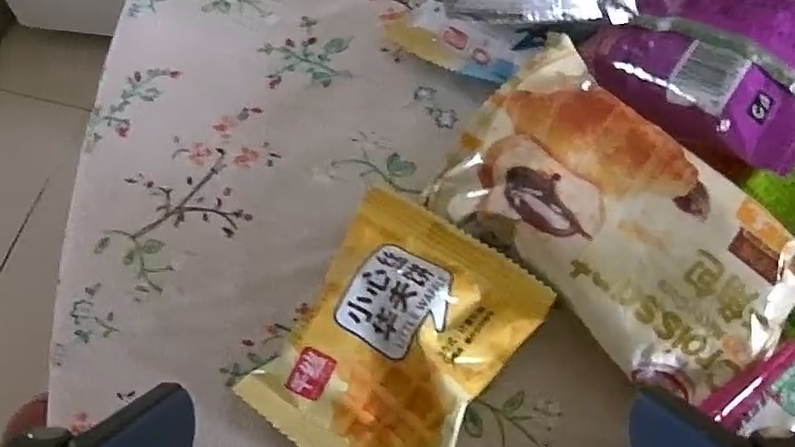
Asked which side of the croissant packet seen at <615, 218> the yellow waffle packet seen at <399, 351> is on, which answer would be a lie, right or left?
right
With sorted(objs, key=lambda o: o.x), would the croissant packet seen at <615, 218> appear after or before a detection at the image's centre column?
after
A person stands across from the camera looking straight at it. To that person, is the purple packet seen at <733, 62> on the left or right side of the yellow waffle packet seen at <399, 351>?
left
